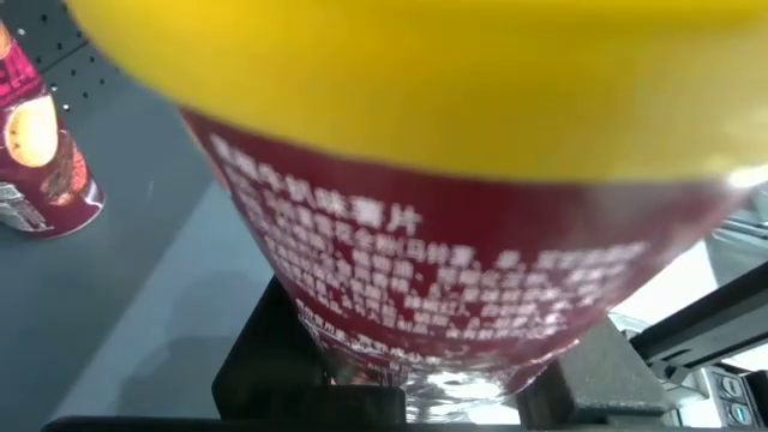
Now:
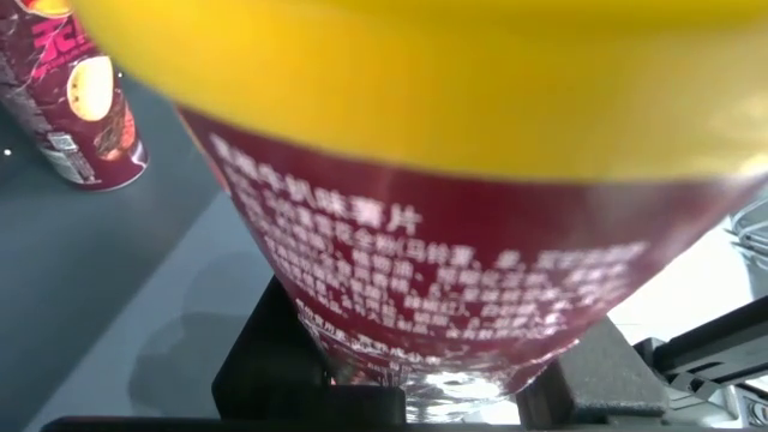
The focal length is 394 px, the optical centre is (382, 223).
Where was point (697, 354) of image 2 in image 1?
[669, 343]
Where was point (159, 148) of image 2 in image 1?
[113, 187]
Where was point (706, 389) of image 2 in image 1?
[679, 374]
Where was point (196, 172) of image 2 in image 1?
[157, 204]
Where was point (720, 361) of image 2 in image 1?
[690, 348]
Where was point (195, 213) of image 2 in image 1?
[160, 248]
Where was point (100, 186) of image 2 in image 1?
[53, 232]
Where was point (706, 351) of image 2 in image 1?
[677, 339]
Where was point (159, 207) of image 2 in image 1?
[120, 246]
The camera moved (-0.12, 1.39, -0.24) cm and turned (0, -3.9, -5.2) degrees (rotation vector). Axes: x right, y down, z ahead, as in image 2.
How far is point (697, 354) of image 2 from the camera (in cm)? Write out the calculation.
Same point in image 1: (669, 343)
Lens distortion: small
With the camera's turn undone = (669, 343) rotated by (0, 3.9, 5.2) degrees = (699, 378)
Shift in y = 378 - 354 = 24 px
Pixels from centre = 378 - 223 = 155 px
Depth = (focal length * move down - pixels from centre * move ahead) / shift = (394 * 1.39 - 155 * (-0.24)) / 24 = (547.66 - (-37.2)) / 24 = 584.86 / 24 = 24.4 cm
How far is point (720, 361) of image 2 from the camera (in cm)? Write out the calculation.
Same point in image 1: (690, 348)
Lens distortion: small
With the camera's turn undone = (690, 348) rotated by (0, 3.9, 5.2) degrees = (722, 385)
Shift in y = 385 - 361 = 24 px
Pixels from centre = 385 - 223 = 162 px
Depth = (focal length * move down - pixels from centre * move ahead) / shift = (394 * 1.39 - 162 * (-0.24)) / 24 = (547.66 - (-38.88)) / 24 = 586.54 / 24 = 24.4 cm
